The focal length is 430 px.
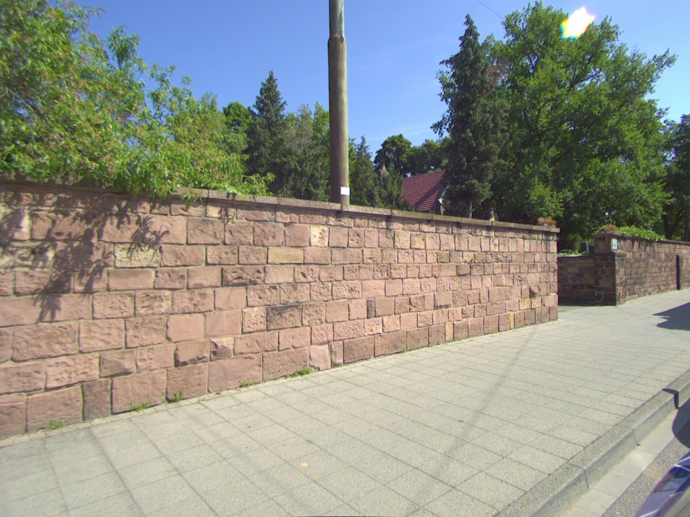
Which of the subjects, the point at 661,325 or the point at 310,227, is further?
the point at 661,325

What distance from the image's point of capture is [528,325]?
835cm

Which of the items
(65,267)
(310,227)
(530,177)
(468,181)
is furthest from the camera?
(530,177)

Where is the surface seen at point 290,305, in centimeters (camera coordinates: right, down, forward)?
(-62, 51, 482)

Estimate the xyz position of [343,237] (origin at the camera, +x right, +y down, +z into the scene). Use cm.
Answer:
(-1, -26, 537)

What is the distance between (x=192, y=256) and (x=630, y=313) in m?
10.6

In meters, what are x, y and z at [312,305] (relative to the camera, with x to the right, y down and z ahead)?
(-0.38, 0.53, 5.02)

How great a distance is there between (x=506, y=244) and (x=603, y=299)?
687 cm

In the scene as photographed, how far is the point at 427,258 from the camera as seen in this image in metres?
6.42

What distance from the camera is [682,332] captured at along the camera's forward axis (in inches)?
316

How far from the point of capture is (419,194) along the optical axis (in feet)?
165

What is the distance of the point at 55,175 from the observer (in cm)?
335

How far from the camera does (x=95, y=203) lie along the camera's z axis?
11.7 feet

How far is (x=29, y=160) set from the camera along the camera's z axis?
3085 millimetres

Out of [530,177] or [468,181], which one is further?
[530,177]

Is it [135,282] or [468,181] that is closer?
[135,282]

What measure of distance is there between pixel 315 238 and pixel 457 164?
14.5 metres

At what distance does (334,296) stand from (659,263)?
1565cm

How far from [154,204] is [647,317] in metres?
10.9

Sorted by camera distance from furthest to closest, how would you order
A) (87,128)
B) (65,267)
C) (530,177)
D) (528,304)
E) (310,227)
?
(530,177)
(528,304)
(310,227)
(87,128)
(65,267)

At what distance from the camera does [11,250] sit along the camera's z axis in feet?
10.5

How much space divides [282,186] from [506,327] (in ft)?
65.5

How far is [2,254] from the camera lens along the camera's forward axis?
3180mm
